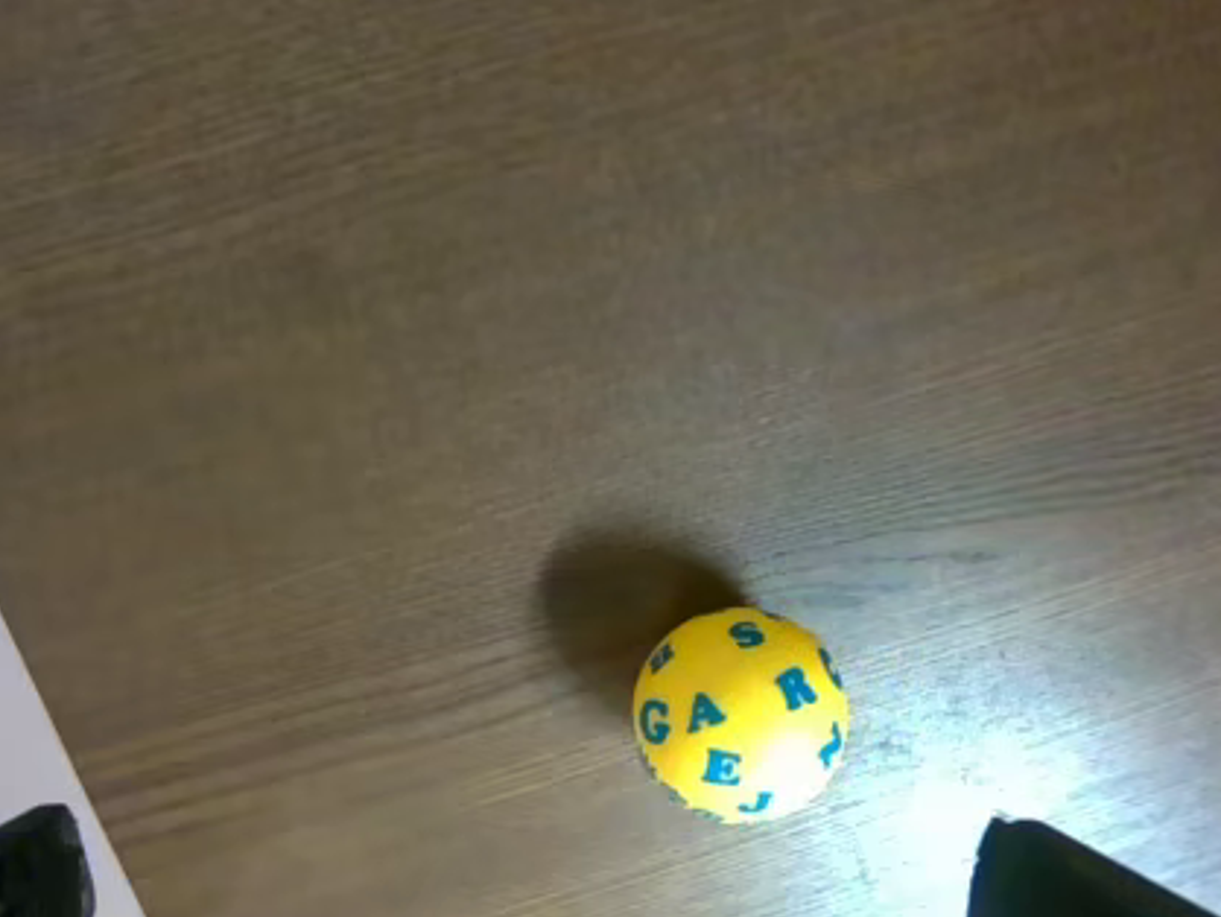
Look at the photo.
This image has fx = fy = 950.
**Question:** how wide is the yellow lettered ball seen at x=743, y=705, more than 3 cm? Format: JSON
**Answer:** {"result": true}

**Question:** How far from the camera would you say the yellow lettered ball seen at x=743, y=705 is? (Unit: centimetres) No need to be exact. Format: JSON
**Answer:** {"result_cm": 27}

